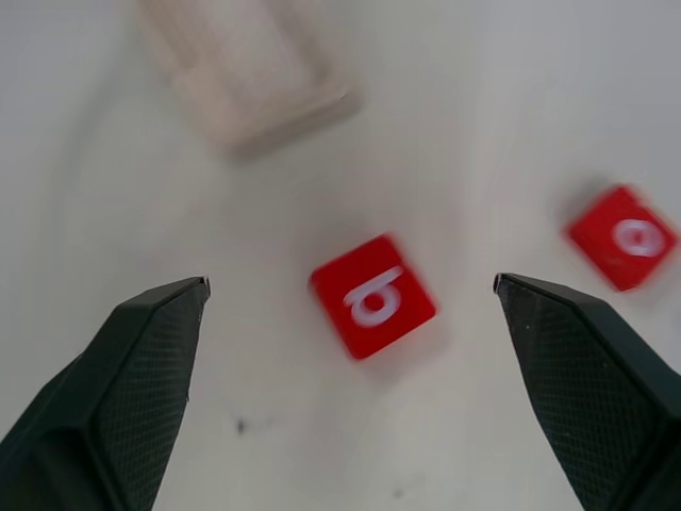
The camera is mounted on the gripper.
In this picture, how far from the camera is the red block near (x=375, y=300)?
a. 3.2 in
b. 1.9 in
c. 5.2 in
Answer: c.
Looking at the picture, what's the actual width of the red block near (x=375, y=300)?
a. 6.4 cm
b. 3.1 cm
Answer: b.
